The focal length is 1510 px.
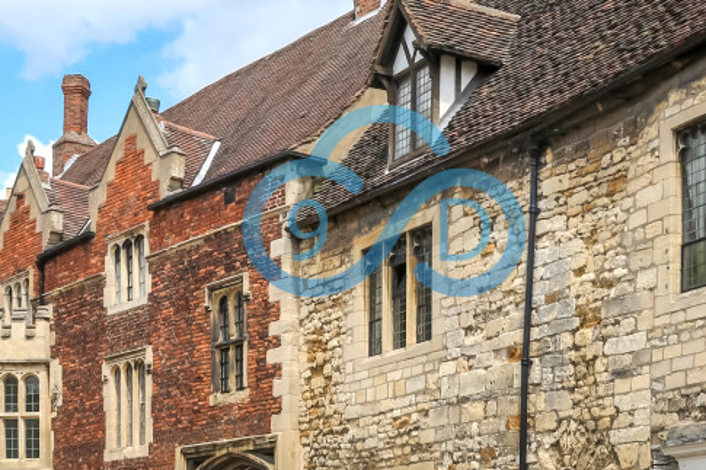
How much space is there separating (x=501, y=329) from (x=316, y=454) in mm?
5201

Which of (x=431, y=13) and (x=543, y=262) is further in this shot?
(x=431, y=13)

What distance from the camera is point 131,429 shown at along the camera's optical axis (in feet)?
91.2

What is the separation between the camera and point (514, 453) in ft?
59.2

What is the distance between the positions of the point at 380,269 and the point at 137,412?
8004 millimetres

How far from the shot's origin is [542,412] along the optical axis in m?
17.6

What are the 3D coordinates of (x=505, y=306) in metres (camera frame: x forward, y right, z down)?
(18.55, 1.88, 0.88)

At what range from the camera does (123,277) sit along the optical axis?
28.2m

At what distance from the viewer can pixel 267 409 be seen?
77.7ft

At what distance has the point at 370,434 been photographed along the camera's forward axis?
21286 millimetres

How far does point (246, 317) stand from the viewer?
2431 cm

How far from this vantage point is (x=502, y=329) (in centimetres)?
1856

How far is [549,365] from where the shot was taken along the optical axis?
17.6 metres

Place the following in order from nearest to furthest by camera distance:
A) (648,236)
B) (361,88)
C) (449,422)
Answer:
(648,236)
(449,422)
(361,88)

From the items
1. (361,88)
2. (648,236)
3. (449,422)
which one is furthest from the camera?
(361,88)

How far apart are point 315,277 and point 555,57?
18.6 feet

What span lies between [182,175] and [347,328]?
6.26 metres

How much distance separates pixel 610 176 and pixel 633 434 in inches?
114

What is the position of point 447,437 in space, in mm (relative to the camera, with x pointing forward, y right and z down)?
(19417, 1216, 2597)

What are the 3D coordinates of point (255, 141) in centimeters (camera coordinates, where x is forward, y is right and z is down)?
(2643, -171, -163)

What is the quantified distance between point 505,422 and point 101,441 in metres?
12.5

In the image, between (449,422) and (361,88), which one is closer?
(449,422)
